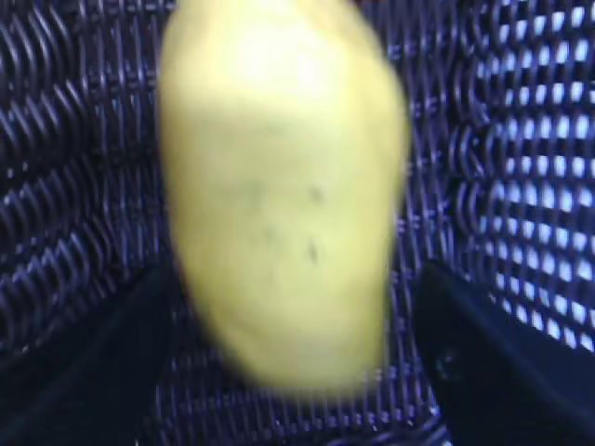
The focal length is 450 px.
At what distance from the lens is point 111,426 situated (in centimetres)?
8.4

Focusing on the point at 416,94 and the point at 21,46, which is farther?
the point at 416,94

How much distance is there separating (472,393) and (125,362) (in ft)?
0.23

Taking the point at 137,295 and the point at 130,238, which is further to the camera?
the point at 130,238

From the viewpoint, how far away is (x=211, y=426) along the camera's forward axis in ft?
0.64

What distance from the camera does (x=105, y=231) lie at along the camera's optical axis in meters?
0.17

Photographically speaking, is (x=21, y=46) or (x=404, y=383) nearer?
(x=21, y=46)

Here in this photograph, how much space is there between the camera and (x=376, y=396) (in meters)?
0.20

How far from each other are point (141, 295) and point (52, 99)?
76 mm

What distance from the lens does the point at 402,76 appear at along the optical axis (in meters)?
0.17

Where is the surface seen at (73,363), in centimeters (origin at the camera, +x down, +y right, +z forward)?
(2.6, -3.7, 7.5)

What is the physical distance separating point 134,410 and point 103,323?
0.02 metres

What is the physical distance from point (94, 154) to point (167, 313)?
0.237 feet

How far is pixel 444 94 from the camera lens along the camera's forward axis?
0.17 metres

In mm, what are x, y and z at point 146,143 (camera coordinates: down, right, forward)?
(-22, -54, 161)

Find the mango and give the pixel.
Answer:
(280,205)

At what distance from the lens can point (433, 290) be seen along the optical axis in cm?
10.9

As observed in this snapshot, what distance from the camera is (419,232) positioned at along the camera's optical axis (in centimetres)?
18.3
